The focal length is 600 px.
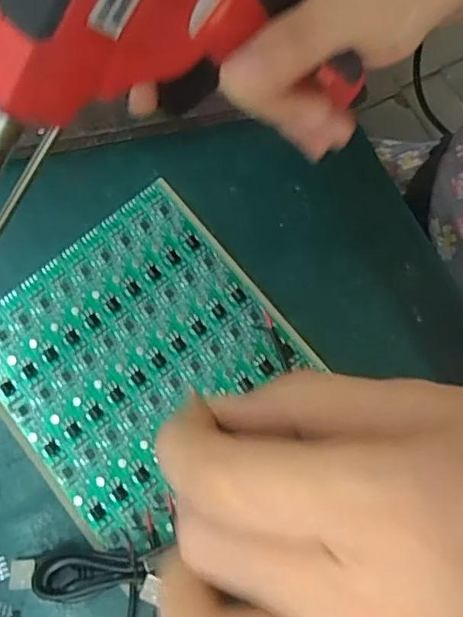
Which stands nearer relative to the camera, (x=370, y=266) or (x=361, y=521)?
(x=361, y=521)

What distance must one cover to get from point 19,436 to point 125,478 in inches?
2.26

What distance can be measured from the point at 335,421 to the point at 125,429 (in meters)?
0.169

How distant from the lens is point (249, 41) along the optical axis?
18.7 centimetres

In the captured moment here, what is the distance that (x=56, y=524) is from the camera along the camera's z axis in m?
0.295

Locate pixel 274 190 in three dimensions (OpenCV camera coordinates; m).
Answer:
(0.023, -0.067, 0.333)

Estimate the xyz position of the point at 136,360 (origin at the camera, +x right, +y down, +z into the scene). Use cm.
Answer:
(-5.0, 2.6, 31.0)

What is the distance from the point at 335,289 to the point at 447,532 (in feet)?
0.694

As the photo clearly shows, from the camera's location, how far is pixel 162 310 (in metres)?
0.315

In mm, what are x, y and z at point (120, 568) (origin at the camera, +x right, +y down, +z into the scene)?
(-51, 116, 281)

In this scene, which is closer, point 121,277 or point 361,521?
point 361,521

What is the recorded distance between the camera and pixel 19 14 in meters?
0.147

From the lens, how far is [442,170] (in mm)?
375

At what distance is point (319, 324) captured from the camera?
12.69 inches

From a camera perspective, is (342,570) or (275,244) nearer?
(342,570)

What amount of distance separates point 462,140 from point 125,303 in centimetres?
22.8

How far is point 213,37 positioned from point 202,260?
0.153 m

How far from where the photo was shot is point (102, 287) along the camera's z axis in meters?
0.314

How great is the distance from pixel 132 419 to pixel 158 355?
0.034 m

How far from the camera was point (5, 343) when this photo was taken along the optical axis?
12.07 inches

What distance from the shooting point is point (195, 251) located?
1.054 ft
